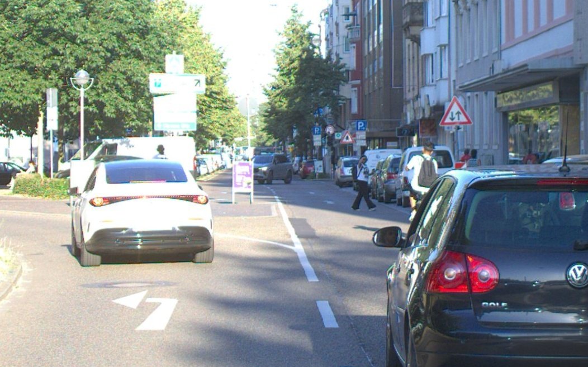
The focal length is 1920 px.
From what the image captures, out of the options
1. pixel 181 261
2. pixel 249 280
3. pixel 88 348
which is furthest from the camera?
pixel 181 261

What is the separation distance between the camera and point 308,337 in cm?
1585

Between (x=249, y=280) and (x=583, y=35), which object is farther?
(x=583, y=35)

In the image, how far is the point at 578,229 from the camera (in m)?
9.73

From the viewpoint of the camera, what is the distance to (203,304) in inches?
762

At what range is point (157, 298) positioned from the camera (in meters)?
20.3

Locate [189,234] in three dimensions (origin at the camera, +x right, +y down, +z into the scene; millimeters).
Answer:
(-1374, 673, 25209)

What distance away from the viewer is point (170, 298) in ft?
66.3

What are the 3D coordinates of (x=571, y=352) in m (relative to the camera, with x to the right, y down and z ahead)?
(1.36, 0.82, 9.47)

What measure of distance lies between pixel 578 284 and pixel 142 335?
710cm

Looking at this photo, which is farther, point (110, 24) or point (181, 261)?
point (110, 24)

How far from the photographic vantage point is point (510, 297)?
31.9 feet

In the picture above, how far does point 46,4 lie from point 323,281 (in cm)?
4547

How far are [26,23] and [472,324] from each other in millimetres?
59466

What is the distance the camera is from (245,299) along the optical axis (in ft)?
65.5

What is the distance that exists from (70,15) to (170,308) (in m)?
48.4

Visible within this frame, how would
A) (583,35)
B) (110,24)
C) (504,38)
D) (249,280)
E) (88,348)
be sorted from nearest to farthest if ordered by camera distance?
(88,348) < (249,280) < (583,35) < (110,24) < (504,38)

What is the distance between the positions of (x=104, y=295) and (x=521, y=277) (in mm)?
11364

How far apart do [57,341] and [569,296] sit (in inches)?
274

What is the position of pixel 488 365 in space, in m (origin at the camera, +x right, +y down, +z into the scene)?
(0.97, 0.90, 9.60)

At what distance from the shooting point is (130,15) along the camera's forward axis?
69845 mm

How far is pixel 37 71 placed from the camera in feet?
220

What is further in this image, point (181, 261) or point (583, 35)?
point (583, 35)
